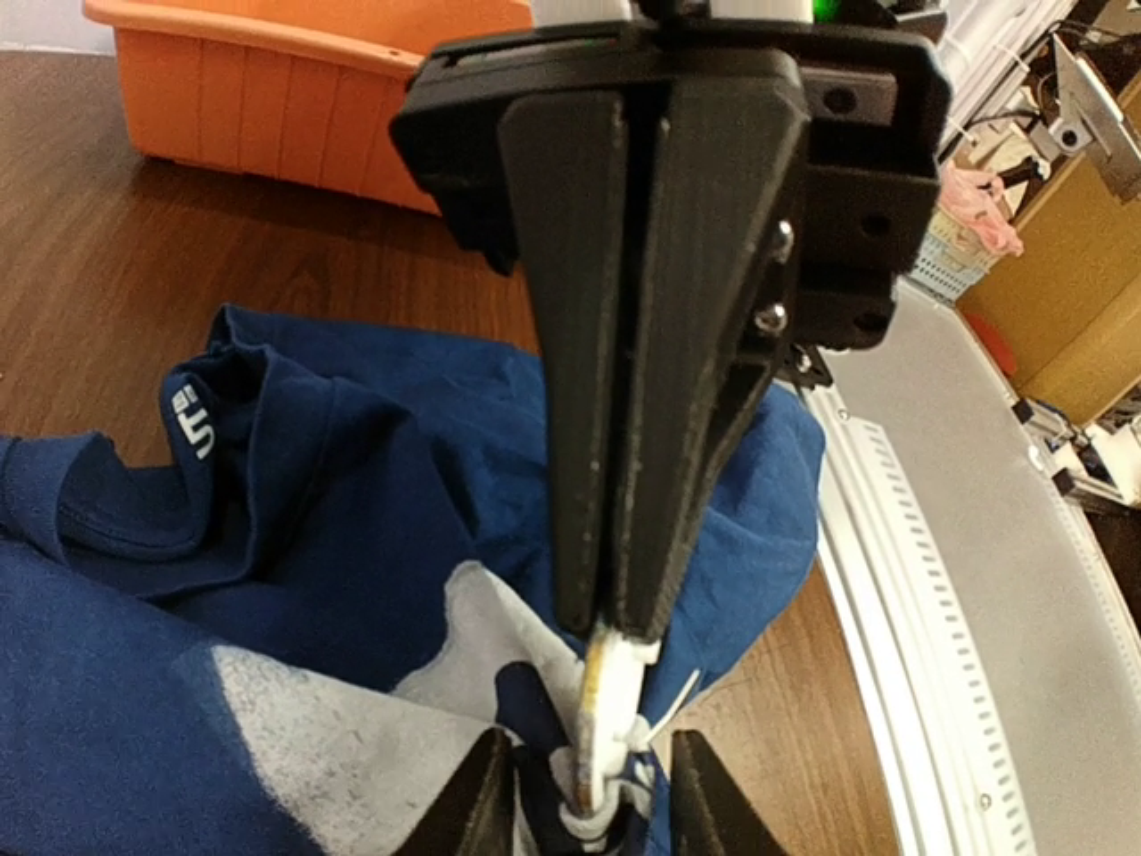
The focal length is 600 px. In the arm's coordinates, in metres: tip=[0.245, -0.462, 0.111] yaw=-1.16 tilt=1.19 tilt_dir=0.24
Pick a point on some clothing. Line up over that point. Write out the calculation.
Clothing: at (279, 678)
Going straight down, the gripper lands at: (592, 756)
Gap right in the image ~ -0.056 m
Gap up in the image ~ 0.010 m
Image right, in the arm's axes = (cos(yaw), sin(yaw)) = (cos(-1.16), sin(-1.16)) = (0.399, -0.917)
Image up, in the arm's axes = (-sin(yaw), cos(yaw)) = (0.917, 0.399)
Move = gap right * image right + gap up * image up = -0.056 * (0.399, -0.917) + 0.010 * (0.917, 0.399) = (-0.013, 0.055) m
New position = tip + move = (0.245, -0.462) + (-0.013, 0.055) = (0.232, -0.407) m
Distance to move = sqrt((-0.013)**2 + 0.055**2) = 0.057 m
Lined up to begin with (within 0.02 m)? 0.057 >= 0.02, so no
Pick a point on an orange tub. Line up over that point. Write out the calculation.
Orange tub: at (268, 88)
Going straight down, the gripper lands at: (592, 756)
Gap right in the image ~ -0.169 m
Gap up in the image ~ 0.270 m
Image right, in the arm's axes = (cos(yaw), sin(yaw)) = (cos(-1.16), sin(-1.16)) = (0.399, -0.917)
Image up, in the arm's axes = (-sin(yaw), cos(yaw)) = (0.917, 0.399)
Move = gap right * image right + gap up * image up = -0.169 * (0.399, -0.917) + 0.270 * (0.917, 0.399) = (0.180, 0.263) m
New position = tip + move = (0.245, -0.462) + (0.180, 0.263) = (0.425, -0.199) m
Distance to move = sqrt(0.180**2 + 0.263**2) = 0.319 m
Lined up to begin with (within 0.02 m)? 0.319 >= 0.02, so no
